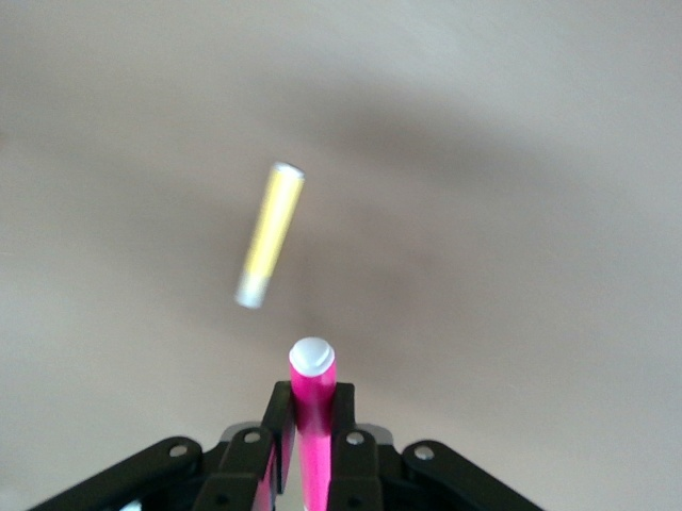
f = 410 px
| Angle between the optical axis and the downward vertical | 26 degrees |
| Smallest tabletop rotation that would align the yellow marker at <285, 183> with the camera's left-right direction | 69 degrees |
